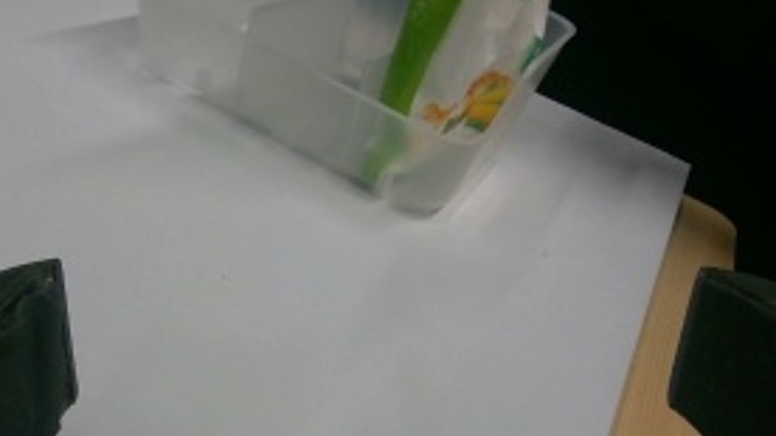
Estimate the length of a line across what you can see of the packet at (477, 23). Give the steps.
Actual size ≈ 7.5 cm
Opposite edges: (408, 2), (540, 43)
Size in pixels = √((540 - 408)² + (43 - 2)²) = 138 px
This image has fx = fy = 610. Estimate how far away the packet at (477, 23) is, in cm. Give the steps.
Distance = focal length × actual size / size in pixels = 610 × 7.5 / 138 = 33.2 cm
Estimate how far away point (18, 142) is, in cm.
29.2
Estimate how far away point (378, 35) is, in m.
0.420
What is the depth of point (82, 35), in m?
0.393
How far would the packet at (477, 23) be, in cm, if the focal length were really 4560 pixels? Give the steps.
Distance = focal length × actual size / size in pixels = 4560 × 7.5 / 138 = 247.8 cm
